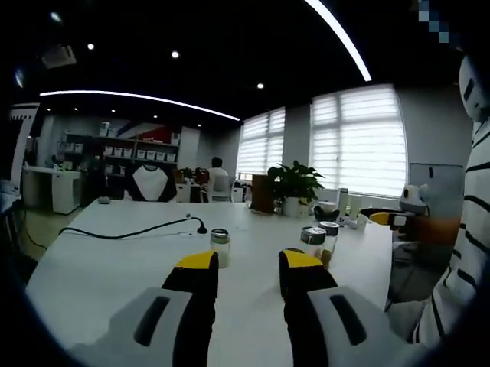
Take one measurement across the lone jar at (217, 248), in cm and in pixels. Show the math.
Physical size ≈ 4.3 cm
Edges: (210, 248), (230, 248)
Size in pixels = 230 − 210 = 20 px
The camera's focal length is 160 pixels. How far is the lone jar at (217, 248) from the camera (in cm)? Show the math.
Depth = focal length × physical size / size in pixels = 160 × 4.3 / 20 = 34.4 cm
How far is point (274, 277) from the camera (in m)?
0.31
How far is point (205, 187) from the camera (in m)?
2.89
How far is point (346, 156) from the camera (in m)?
2.17
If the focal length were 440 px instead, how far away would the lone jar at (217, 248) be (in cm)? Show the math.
Depth = focal length × physical size / size in pixels = 440 × 4.3 / 20 = 94.6 cm
